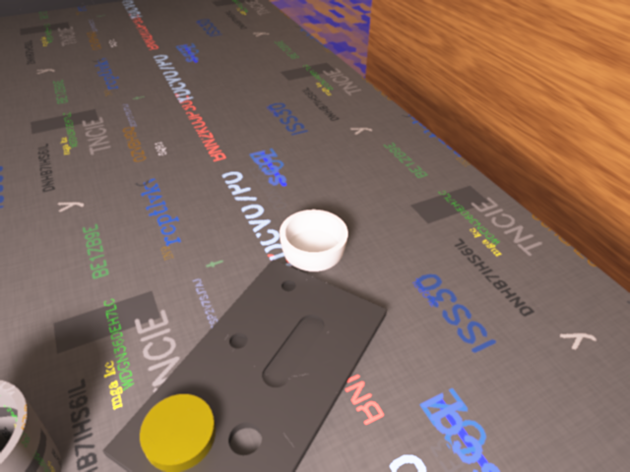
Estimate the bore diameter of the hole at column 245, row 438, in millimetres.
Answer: 20 millimetres
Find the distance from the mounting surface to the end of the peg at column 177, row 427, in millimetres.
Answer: 11 millimetres
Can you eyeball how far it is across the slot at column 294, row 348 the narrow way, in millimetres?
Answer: 19 millimetres
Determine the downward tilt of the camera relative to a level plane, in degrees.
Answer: 44 deg
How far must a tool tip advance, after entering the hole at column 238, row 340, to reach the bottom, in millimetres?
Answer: 4 millimetres
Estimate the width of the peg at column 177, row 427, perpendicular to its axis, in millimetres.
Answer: 42 millimetres
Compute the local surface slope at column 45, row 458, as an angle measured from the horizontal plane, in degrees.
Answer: 86 deg
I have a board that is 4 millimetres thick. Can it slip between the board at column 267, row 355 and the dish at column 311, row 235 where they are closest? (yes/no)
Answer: yes
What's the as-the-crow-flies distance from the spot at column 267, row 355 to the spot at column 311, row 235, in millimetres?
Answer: 129 millimetres
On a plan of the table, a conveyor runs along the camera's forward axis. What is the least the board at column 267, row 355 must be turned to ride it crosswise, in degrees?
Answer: 60 deg
